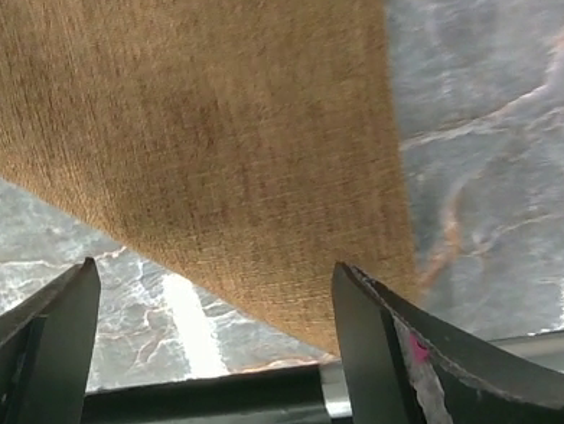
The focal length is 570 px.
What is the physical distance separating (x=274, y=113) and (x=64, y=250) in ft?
0.285

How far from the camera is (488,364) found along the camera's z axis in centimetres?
8.5

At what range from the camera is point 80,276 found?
0.128m

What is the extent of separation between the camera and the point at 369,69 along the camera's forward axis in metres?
0.153

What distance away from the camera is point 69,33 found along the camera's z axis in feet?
0.476

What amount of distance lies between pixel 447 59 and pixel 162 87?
78 millimetres

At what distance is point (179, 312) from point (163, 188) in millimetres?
55

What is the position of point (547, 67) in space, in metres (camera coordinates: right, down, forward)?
(0.070, -0.039, 0.157)

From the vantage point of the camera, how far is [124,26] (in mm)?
145

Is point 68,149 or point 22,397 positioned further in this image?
point 68,149

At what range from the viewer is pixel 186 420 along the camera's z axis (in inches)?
9.33

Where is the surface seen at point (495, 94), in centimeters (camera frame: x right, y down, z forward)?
(5.8, -3.2, 16.0)

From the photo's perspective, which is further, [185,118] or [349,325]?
[185,118]

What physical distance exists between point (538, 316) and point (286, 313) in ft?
0.290

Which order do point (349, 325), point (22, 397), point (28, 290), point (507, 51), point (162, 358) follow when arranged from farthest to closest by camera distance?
point (162, 358)
point (28, 290)
point (507, 51)
point (349, 325)
point (22, 397)

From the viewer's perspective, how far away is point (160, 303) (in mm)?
200

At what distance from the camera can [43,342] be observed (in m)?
0.098

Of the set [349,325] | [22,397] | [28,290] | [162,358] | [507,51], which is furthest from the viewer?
[162,358]

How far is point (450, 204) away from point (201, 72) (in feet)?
0.284

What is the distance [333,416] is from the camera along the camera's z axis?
9.29 inches

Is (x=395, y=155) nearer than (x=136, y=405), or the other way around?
(x=395, y=155)

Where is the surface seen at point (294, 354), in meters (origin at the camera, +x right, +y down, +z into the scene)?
(0.004, 0.054, 0.216)
